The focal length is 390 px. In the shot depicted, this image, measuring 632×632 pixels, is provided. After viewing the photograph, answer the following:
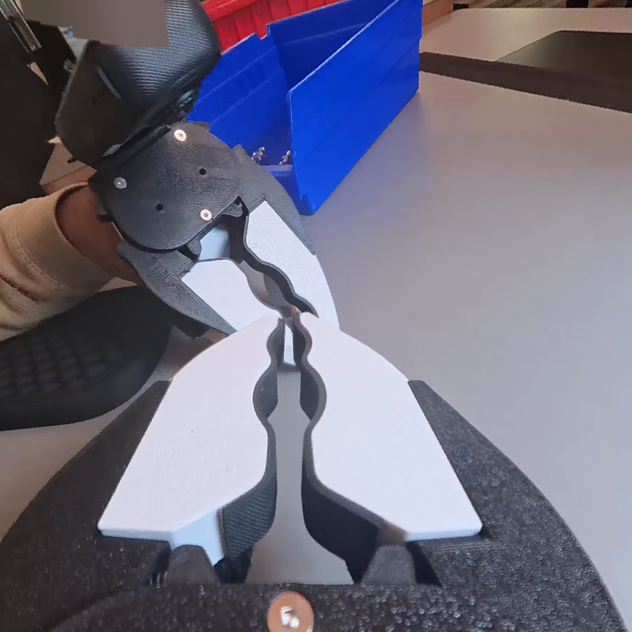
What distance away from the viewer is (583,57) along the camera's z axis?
44.1cm

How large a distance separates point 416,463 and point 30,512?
2.70 inches

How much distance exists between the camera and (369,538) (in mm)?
65

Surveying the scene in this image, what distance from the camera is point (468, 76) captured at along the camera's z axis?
0.495 metres

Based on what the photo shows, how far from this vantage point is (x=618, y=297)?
0.217 m

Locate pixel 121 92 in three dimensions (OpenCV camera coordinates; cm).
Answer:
(-6.0, -6.8, 12.2)

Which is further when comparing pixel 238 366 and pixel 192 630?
pixel 238 366

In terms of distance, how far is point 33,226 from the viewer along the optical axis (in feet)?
0.906

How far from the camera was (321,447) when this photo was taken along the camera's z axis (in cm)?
7.7

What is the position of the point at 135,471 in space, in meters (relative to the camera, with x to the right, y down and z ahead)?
(-0.034, 0.029, 0.069)

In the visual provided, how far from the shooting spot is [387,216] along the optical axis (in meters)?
0.331

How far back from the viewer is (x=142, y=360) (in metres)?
0.263

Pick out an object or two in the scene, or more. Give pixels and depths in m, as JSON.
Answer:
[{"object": "black armrest", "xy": [60, 371], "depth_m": 0.266}, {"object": "blue bin", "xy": [350, 92], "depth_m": 0.363}]

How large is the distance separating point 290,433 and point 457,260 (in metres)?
0.159

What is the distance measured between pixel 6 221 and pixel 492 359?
343mm

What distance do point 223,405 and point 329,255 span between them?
0.786 feet
